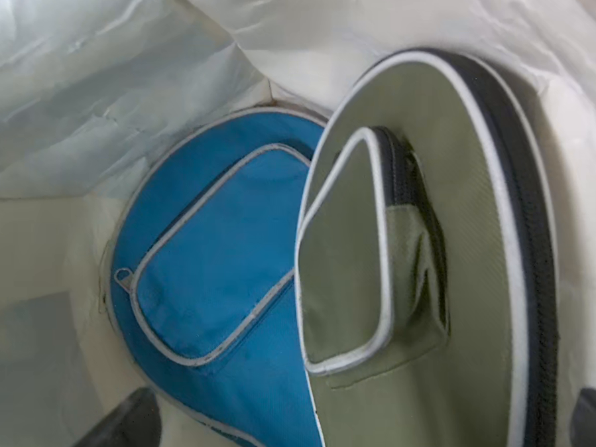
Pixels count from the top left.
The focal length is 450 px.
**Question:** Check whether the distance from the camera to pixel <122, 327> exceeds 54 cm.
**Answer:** no

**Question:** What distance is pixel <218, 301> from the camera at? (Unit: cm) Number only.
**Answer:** 31.9

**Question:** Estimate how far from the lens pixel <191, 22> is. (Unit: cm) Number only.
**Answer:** 19.6

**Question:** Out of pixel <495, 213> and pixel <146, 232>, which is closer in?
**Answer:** pixel <495, 213>

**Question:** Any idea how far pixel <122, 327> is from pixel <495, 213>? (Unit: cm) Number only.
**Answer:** 28.4

